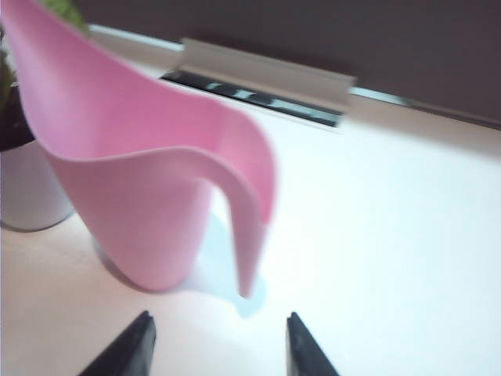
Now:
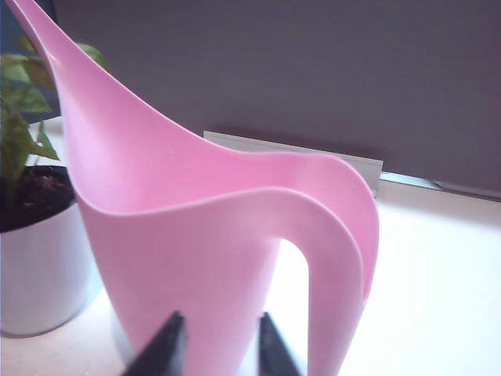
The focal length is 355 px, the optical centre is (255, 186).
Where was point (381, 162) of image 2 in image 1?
[351, 78]
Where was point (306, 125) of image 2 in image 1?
[283, 36]
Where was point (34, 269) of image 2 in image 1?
[28, 180]
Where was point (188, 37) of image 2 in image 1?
out of view
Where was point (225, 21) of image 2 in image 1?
out of view
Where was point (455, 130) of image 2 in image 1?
[424, 48]
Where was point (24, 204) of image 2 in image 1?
[13, 125]
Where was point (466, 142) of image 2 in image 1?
[433, 61]
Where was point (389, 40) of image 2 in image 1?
out of view
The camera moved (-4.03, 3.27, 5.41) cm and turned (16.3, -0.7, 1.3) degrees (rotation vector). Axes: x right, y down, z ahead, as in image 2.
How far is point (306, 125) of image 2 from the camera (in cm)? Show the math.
Match in image 1: (283, 36)
Lens distortion: small
Corrected for the turn = (283, 36) rotated by (-16.3, 0.7, -1.3) degrees = (283, 144)
Parallax in x = 283 − 306 = -23 px
Pixels from centre = 283 − 255 = 28 px
Depth = (focal length × move right − pixels from centre × move ahead) / parallax = (355 × (-4.03) − 28 × 5.41) / (-23) = (-1430.65 − 151.48) / (-23) = -1582.13 / (-23) = 68.8 cm
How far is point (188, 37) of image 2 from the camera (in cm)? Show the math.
Match in image 1: out of view, so can't triangulate
Depth by eye ≈ 70.7 cm
